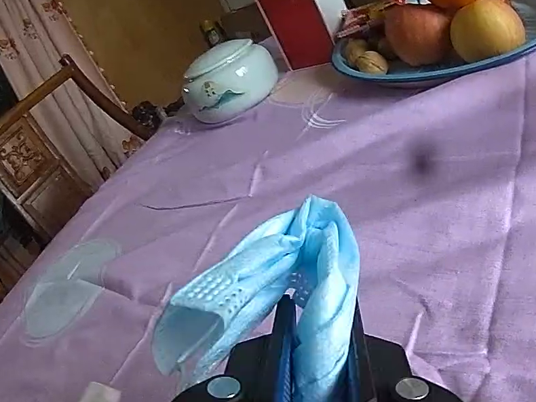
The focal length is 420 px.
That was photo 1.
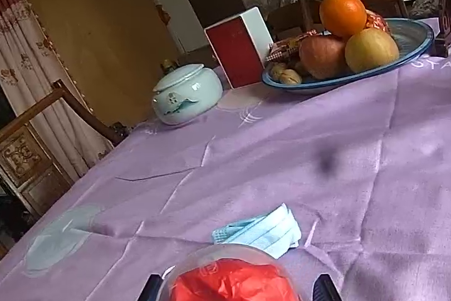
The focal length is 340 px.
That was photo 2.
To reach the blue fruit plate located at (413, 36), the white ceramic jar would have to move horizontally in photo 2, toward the right.
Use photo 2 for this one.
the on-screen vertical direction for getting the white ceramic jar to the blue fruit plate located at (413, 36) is up
